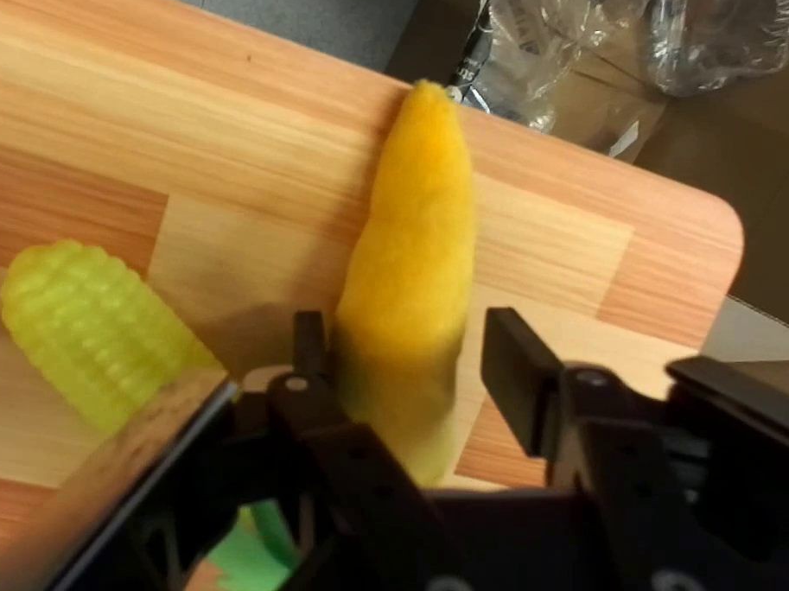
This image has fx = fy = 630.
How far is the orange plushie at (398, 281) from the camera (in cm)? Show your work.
Physical span ≈ 3.2 cm
Endpoints: (345, 278), (471, 286)
Apparent span = √((471 − 345)² + (286 − 278)²) = 126 px
Depth = focal length × physical span ÷ apparent span = 630 × 3.2 ÷ 126 = 16.0 cm
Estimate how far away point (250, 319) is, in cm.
18.3
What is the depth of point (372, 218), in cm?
16.6
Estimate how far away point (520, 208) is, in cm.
18.5
